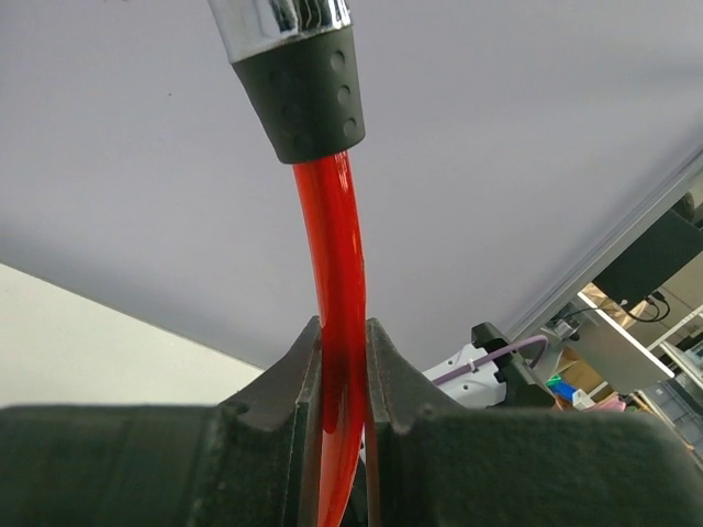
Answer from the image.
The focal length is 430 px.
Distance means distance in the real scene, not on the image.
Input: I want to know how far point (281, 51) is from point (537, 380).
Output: Approx. 0.481 metres.
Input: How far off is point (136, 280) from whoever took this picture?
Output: Approx. 0.786 metres.
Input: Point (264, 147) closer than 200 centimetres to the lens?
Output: Yes.
